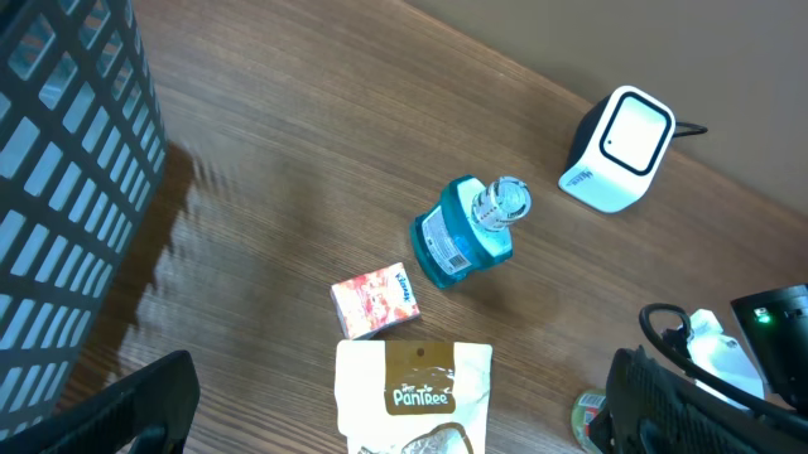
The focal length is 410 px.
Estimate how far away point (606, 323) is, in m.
0.47
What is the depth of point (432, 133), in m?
0.49
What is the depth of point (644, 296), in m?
0.50
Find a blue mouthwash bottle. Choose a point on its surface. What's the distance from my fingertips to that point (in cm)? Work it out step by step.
Where the fingertips would meet: at (400, 372), depth ≈ 9.5 cm
Blue mouthwash bottle: at (458, 232), depth ≈ 32.2 cm
Forward = object depth - fingertip depth = 32.2 - 9.5 = 22.7 cm
Right of the fingertips ≈ 4.3 cm
Down from the fingertips ≈ -3.0 cm
Distance = sqrt(forward^2 + right^2 + down^2) = sqrt(22.7^2 + 4.3^2 + (-3.0)^2) = 23.3 cm
